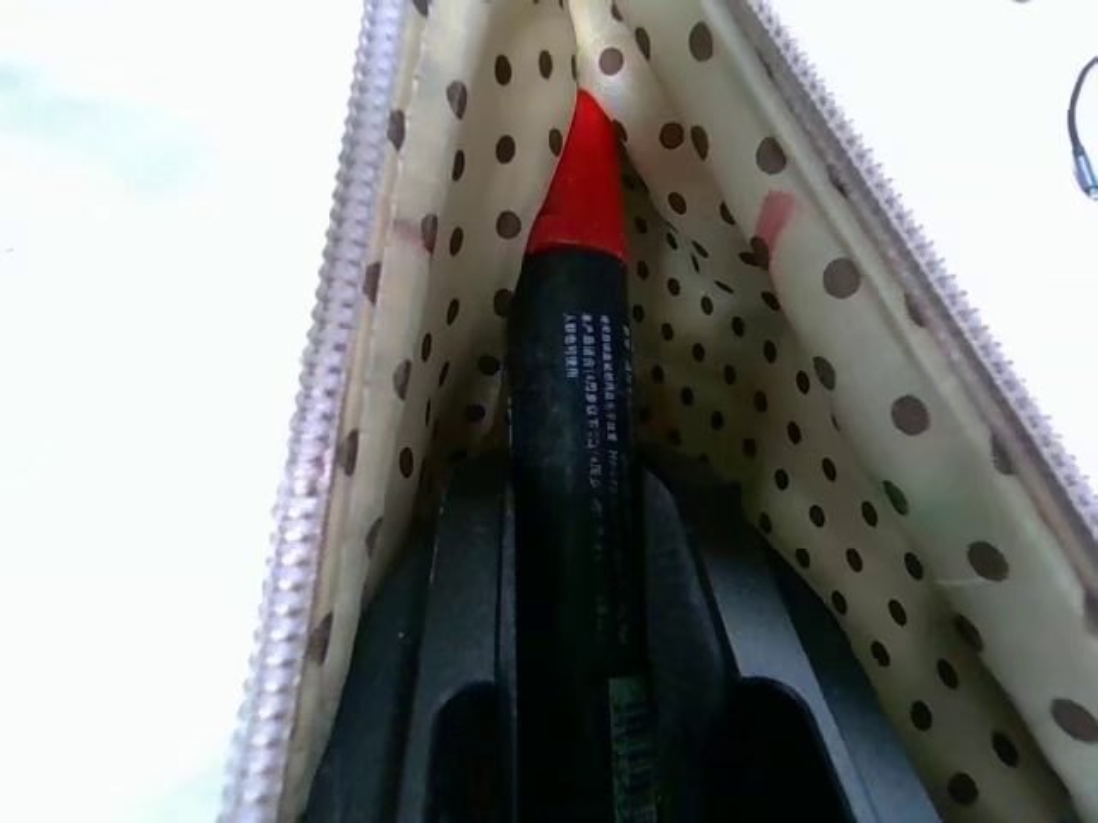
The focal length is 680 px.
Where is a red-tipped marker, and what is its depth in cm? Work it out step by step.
Location: (573, 427)
Edge pixels: (512, 458), (636, 457)
Apparent size = √((636 - 512)² + (458 - 457)²) = 124 px
Physical size ≈ 1.5 cm
Depth = focal length · physical size / apparent size = 680 · 1.5 / 124 = 8.2 cm
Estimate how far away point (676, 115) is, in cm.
9.4
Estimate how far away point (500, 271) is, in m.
0.09
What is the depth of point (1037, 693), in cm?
6.2
